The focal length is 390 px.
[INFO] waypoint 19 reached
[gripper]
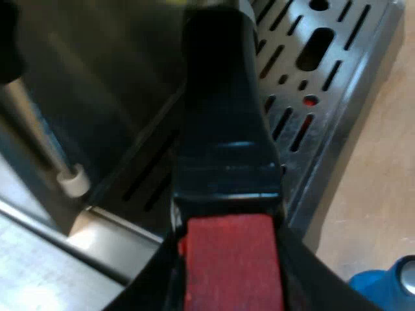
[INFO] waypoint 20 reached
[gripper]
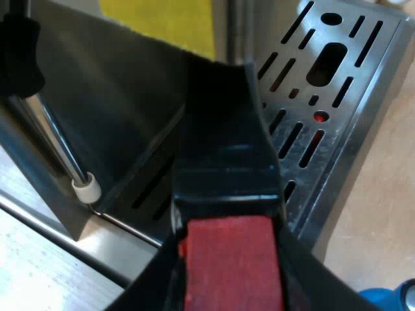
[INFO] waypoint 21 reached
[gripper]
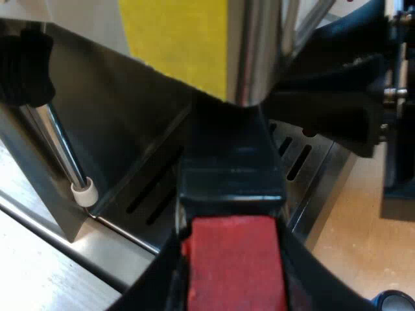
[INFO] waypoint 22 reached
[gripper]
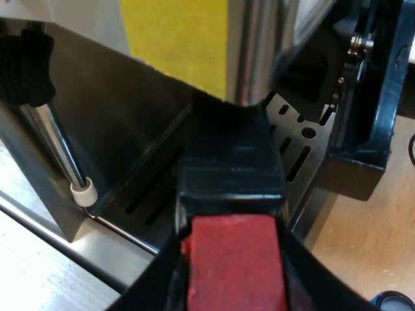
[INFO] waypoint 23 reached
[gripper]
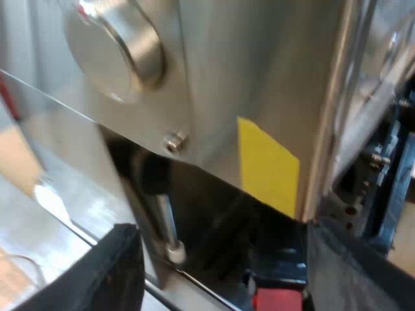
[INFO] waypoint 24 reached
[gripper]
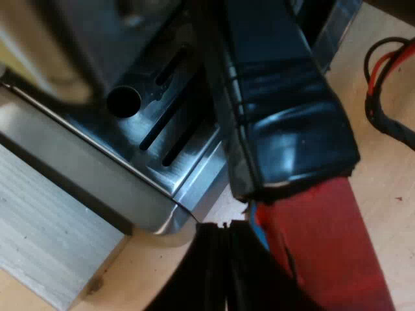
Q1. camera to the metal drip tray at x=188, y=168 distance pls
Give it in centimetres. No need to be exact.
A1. 22 centimetres

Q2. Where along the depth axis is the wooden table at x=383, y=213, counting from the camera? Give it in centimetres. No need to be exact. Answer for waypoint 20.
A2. 30 centimetres

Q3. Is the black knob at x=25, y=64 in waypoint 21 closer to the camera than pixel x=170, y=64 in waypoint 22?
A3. No

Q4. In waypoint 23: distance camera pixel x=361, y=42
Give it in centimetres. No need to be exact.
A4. 11 centimetres

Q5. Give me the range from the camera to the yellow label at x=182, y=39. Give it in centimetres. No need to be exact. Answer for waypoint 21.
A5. 8 centimetres

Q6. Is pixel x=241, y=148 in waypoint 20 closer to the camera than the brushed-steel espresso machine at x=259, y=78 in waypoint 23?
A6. Yes

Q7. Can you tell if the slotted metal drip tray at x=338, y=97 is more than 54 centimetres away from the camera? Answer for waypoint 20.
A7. No

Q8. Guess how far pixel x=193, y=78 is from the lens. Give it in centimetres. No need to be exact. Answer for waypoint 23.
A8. 14 centimetres

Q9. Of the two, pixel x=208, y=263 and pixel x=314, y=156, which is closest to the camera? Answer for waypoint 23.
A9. Pixel x=314, y=156

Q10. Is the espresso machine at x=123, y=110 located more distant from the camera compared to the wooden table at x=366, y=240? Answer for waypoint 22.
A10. No

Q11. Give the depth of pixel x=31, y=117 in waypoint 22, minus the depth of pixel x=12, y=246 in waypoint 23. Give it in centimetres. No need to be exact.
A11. -18 centimetres

